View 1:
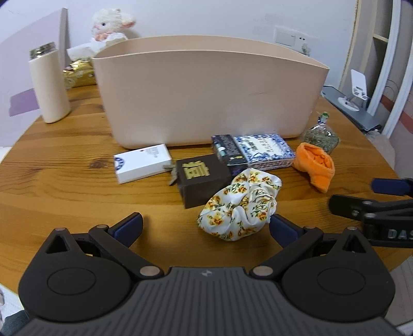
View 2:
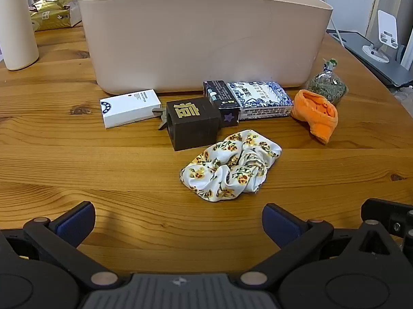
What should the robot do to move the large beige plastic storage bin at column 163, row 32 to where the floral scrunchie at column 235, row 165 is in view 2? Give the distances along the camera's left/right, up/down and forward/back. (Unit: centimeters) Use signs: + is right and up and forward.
5.9, -12.1, -2.6
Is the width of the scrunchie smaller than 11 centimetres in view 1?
yes
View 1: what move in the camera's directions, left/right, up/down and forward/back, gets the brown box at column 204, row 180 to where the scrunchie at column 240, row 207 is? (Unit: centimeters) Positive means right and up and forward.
2.8, -2.1, -1.1
